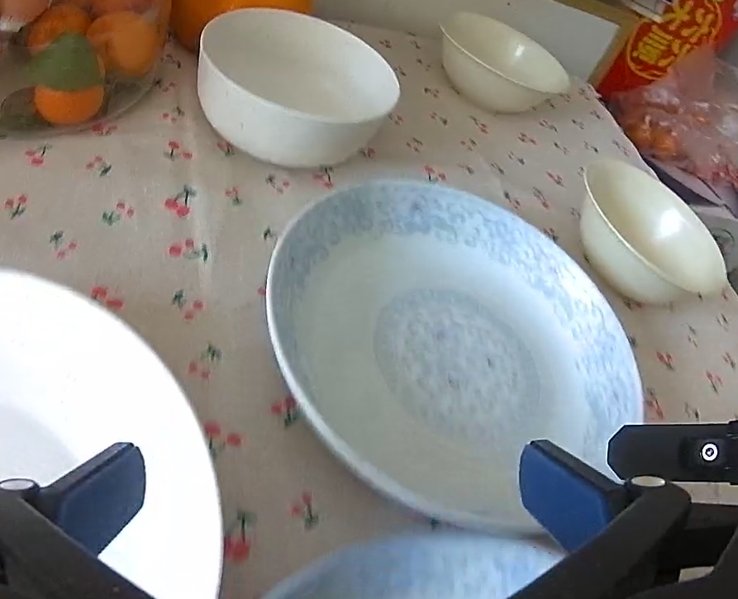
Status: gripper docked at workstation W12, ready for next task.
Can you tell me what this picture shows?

A gripper reaches over a table with a cherry-print cloth, set with plates and bowls, with some orange fruit in the background.

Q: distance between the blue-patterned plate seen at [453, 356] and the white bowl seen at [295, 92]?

18.1 centimetres

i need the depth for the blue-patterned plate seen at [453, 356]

27.2 centimetres

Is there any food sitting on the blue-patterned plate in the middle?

No, that plate is empty.

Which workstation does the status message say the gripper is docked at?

Workstation W12

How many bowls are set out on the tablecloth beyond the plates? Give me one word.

Three

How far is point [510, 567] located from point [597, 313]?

15.0 centimetres

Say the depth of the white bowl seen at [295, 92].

34.4 centimetres

